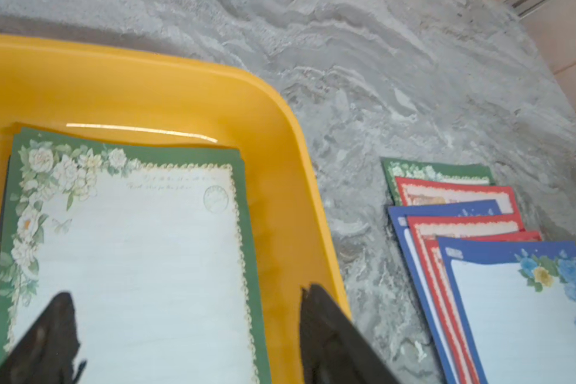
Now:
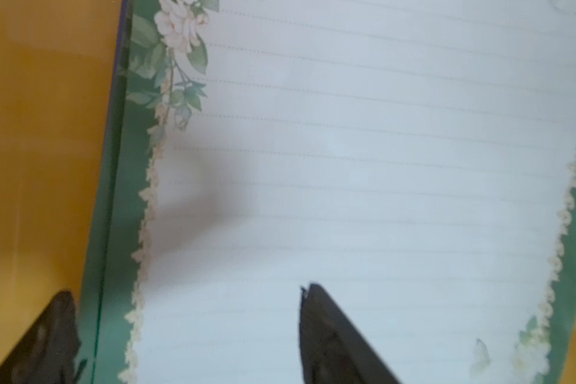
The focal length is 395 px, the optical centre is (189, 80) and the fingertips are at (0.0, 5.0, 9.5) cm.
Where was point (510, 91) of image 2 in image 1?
[198, 255]
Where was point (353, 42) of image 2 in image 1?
[115, 245]
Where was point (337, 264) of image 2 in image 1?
[123, 374]
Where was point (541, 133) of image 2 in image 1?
[222, 274]
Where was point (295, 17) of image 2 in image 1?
[83, 238]
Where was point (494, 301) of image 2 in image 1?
[226, 382]
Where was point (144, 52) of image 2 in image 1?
[6, 269]
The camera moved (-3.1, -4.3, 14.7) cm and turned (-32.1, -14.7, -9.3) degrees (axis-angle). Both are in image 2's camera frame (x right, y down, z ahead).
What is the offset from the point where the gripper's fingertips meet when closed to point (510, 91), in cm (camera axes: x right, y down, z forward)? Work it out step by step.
In image 1: (198, 255)
Lens distortion: small
Without the rotation = (198, 255) rotated by (32.1, 14.7, 9.3) degrees = (290, 32)
Shift in x = 290 − 510 = -220 px
Pixels from centre = 290 − 189 = 101 px
Depth = (focal length × move right − pixels from centre × move ahead) / shift = (395 × (-3.1) − 101 × 14.7) / (-220) = (-1224.5 − 1484.7) / (-220) = -2709.2 / (-220) = 12.3 cm
Right of the camera = (x − centre x) × depth / focal length = (510 − 189) × 12.3 / 395 = 10.0 cm
Down from the camera = (y − centre y) × depth / focal length = (91 − 80) × 12.3 / 395 = 0.3 cm
Offset = (right, down, depth) − fingertips = (10.0, 0.3, 12.3) − (0.0, 5.0, 9.5) = (10.0, -4.7, 2.8) cm
Between the fingers? no
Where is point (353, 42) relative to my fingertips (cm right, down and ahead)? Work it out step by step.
In image 1: (115, 245)
Lens distortion: small
Without the rotation = (115, 245) rotated by (32.1, 14.7, 9.3) degrees = (215, 9)
Shift in x = 215 − 353 = -138 px
Pixels from centre = 215 − 189 = 26 px
Depth = (focal length × move right − pixels from centre × move ahead) / shift = (395 × (-3.1) − 26 × 14.7) / (-138) = (-1224.5 − 382.2) / (-138) = -1606.7 / (-138) = 11.6 cm
Right of the camera = (x − centre x) × depth / focal length = (353 − 189) × 11.6 / 395 = 4.8 cm
Down from the camera = (y − centre y) × depth / focal length = (42 − 80) × 11.6 / 395 = -1.1 cm
Offset = (right, down, depth) − fingertips = (4.8, -1.1, 11.6) − (0.0, 5.0, 9.5) = (4.8, -6.1, 2.1) cm
Between the fingers? no
